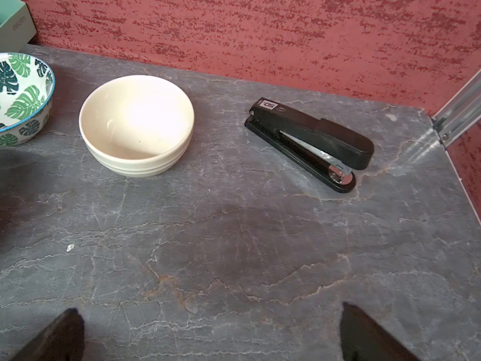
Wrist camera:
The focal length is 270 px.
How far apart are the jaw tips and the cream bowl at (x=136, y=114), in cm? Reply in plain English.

The distance separating the cream bowl at (x=136, y=114) from the fingertips is 26.3 cm.

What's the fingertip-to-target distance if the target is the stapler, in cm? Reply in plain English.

The stapler lies roughly 25.5 cm from the fingertips.

